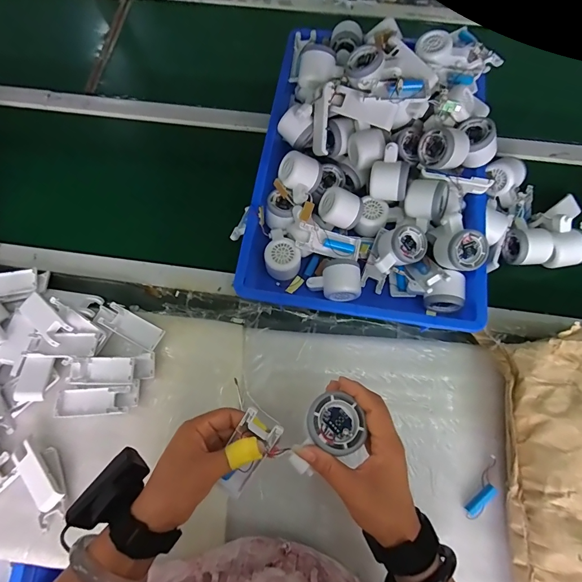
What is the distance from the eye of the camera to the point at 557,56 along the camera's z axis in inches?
25.91

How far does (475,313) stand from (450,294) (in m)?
0.043

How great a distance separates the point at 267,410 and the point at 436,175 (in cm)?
43.9

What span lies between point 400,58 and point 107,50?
2.133ft

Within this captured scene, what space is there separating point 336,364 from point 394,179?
0.962ft

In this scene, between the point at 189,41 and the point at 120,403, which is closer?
the point at 120,403

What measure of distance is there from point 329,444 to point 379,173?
39.3 centimetres

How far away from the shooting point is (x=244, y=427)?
33.3 centimetres

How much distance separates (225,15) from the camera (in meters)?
0.812

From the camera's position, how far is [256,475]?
50.2cm

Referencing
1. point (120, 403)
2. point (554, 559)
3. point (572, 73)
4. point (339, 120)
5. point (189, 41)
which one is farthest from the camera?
point (189, 41)

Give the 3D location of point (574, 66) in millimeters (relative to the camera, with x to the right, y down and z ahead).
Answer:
(532, -420, 657)

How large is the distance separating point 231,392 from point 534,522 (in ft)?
1.378

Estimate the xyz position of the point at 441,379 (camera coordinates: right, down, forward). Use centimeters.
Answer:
(22.4, 13.2, 52.1)

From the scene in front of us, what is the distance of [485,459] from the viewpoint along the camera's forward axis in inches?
19.31

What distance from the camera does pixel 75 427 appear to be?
537 mm

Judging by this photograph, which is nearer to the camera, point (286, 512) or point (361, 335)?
point (286, 512)

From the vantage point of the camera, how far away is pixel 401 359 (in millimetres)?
542

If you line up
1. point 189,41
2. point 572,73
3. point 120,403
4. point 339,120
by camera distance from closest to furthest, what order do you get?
point 120,403, point 339,120, point 572,73, point 189,41

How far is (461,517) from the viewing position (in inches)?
18.56

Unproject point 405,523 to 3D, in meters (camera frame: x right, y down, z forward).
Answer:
(0.099, 0.200, 0.303)

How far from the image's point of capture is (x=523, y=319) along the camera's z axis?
0.560 metres

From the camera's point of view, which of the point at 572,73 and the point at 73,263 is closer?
the point at 73,263
